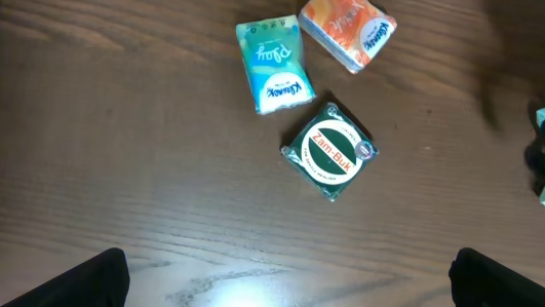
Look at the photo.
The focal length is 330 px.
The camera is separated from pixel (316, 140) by 288 millimeters.
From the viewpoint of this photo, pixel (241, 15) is 305 millimeters away.
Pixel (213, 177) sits 305 millimeters from the camera.
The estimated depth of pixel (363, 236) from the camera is 316 millimeters.
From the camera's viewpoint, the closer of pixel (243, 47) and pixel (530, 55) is pixel (243, 47).
